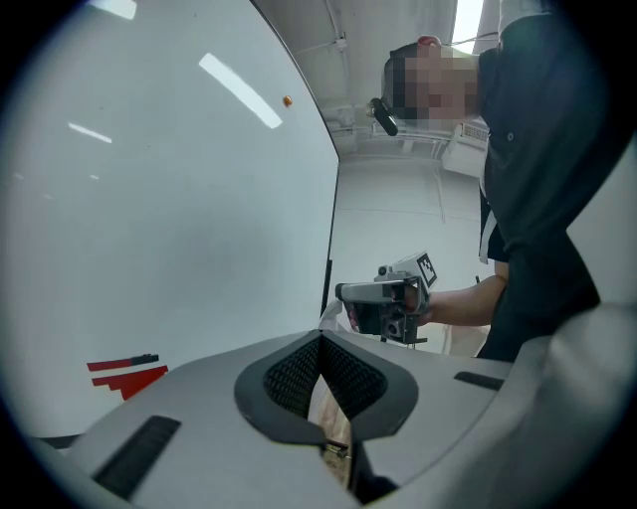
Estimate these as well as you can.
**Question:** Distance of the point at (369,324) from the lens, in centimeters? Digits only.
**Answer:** 21.1

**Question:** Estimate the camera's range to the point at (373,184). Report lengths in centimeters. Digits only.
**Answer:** 225.2

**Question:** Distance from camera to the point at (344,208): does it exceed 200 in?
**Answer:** no

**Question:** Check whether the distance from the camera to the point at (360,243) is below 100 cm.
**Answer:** no

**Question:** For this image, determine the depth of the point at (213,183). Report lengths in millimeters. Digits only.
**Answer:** 185

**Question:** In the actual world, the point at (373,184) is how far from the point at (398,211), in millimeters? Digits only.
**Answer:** 609

